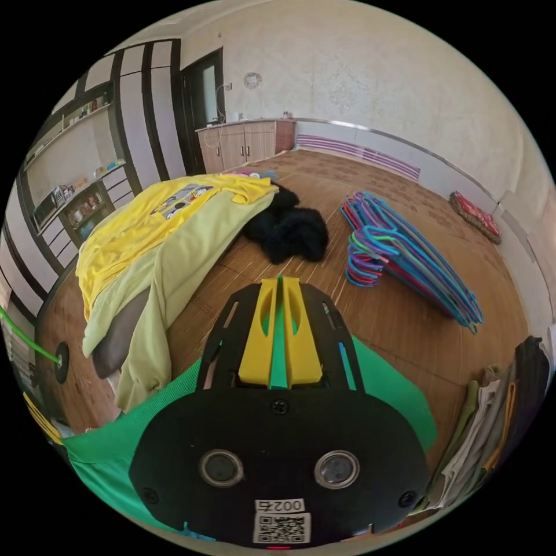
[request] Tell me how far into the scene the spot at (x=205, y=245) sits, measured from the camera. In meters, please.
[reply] 0.323 meters
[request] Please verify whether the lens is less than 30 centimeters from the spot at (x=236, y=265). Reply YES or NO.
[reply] NO
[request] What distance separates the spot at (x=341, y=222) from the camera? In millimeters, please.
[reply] 493 millimeters
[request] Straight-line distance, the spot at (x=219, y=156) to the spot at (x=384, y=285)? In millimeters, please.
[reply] 2262 millimeters
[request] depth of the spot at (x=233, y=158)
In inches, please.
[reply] 61.6 inches
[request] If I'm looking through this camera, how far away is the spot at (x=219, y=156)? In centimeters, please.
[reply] 161.2 centimeters
